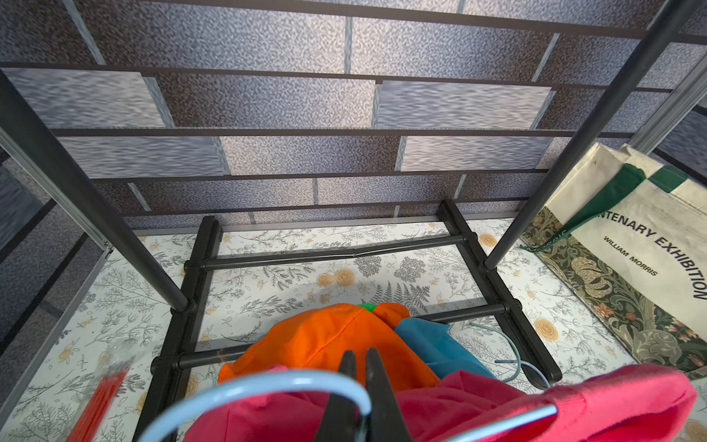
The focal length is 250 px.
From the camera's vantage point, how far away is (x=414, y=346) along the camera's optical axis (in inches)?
12.61

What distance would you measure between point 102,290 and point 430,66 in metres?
0.686

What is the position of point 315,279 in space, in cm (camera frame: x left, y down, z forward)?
(8.2, 11.1, 49.0)

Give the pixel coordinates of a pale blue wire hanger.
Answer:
(267, 385)

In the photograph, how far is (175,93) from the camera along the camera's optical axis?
394mm

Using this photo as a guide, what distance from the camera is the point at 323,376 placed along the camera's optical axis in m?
0.068

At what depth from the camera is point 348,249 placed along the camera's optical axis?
52.4 cm

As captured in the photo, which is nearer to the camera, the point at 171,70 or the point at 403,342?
the point at 403,342

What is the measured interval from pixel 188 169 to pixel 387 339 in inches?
18.35

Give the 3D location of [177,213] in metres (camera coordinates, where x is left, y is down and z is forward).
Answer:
(0.399, -0.012, 0.551)

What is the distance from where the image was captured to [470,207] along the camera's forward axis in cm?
67.5

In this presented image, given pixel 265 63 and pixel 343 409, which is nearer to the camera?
pixel 343 409

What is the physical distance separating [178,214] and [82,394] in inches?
12.44

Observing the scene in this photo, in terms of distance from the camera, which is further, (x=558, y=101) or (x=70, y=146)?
(x=558, y=101)

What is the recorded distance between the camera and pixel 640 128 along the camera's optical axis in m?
0.572

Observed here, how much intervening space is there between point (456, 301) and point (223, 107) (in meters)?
0.534

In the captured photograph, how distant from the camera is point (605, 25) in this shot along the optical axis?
16.66 inches

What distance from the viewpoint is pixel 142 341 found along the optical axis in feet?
1.292
